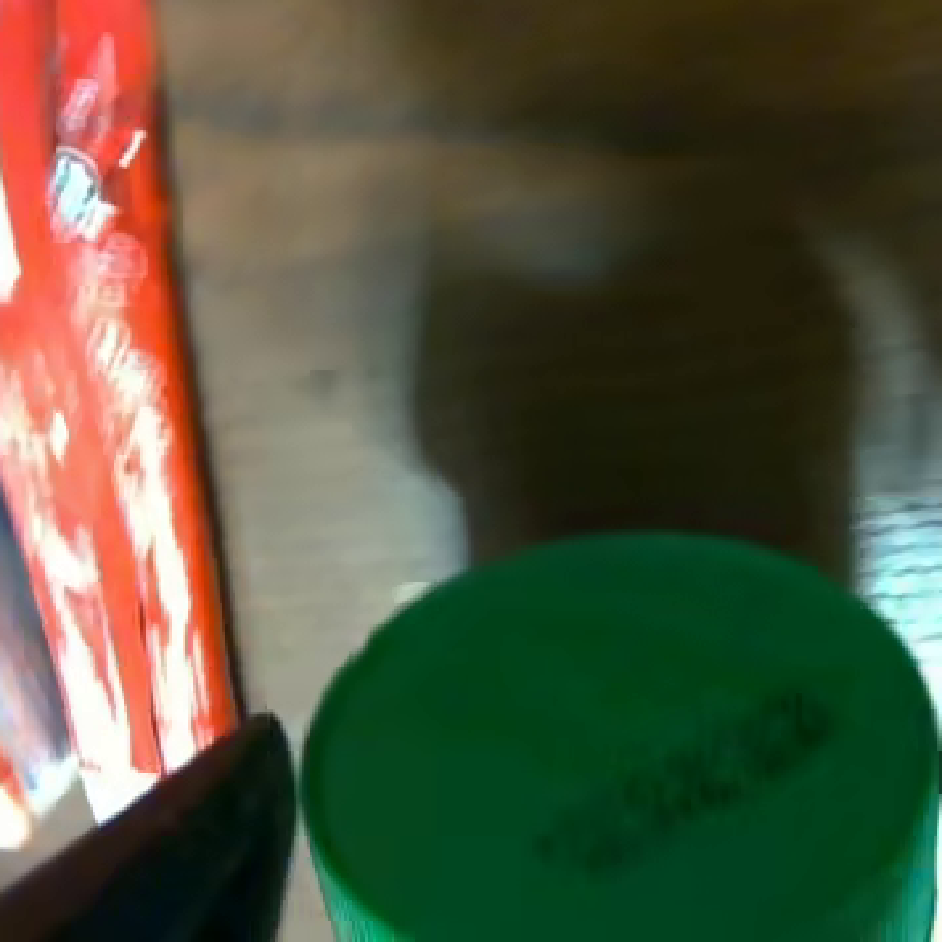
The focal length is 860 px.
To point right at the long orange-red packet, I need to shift 6.8 cm left and 7.2 cm up.
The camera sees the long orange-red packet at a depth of 9.9 cm.
